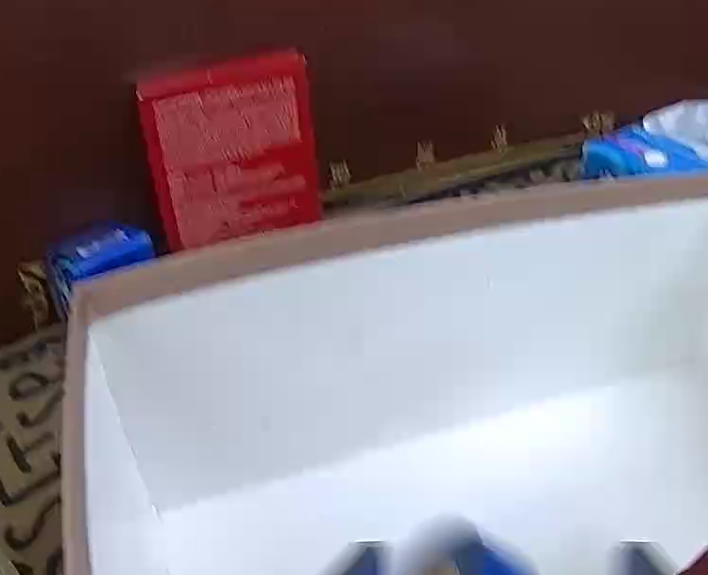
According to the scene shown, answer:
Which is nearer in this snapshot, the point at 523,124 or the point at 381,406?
the point at 381,406

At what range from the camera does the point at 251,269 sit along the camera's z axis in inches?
10.19

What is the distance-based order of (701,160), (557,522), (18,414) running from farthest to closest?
(701,160) → (18,414) → (557,522)

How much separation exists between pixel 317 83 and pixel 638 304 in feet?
0.889

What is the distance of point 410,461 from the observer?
31.3cm

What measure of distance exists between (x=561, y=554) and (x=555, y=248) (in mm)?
130

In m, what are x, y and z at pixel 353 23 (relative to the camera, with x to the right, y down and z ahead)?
(-0.007, -0.185, 0.474)

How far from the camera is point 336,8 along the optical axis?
18.18 inches

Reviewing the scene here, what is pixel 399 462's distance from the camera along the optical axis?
31.4 cm

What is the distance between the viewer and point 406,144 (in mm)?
542

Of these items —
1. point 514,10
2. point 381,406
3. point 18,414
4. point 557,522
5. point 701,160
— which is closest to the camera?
point 557,522

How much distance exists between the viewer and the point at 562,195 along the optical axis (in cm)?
28.5

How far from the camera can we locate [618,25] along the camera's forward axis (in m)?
0.589

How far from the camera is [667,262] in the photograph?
1.059 ft

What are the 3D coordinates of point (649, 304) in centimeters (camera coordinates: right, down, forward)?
(14.6, 0.6, 33.1)

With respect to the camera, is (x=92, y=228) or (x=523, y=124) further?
(x=523, y=124)

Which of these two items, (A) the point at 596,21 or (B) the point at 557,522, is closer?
(B) the point at 557,522

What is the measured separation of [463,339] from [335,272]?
0.236ft

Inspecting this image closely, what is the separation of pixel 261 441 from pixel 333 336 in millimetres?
57

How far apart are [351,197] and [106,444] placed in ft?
1.122

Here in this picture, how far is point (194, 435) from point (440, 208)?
13.4 centimetres

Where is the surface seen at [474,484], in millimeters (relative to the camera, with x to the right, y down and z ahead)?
(51, 86, 297)

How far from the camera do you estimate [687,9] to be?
2.041 feet
